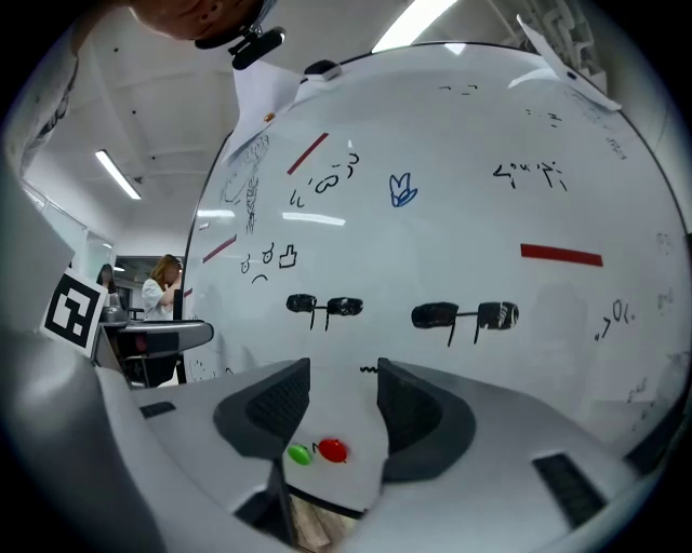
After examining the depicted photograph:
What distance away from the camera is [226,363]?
0.194m

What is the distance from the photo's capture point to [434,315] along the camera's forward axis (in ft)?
0.355

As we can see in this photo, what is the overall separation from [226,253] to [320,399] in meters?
0.249

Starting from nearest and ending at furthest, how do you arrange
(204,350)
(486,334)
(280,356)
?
(486,334) → (280,356) → (204,350)

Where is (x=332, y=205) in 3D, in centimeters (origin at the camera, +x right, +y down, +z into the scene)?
(-1.4, -7.4, 15.8)

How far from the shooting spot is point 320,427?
4.97 inches

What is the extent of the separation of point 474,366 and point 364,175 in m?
0.192

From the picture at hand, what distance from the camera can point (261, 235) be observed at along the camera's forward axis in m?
0.196

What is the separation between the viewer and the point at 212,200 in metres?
0.304

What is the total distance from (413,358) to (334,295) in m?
0.081

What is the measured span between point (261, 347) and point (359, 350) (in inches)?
4.70

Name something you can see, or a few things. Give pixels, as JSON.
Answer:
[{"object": "red magnet", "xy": [332, 450]}]

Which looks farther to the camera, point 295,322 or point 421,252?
point 295,322

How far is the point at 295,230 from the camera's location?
6.76 inches

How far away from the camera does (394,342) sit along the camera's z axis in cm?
11.6

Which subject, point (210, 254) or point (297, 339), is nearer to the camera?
point (297, 339)

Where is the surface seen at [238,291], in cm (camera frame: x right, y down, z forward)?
(-14.7, 1.8, 19.9)

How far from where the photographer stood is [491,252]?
9.7cm
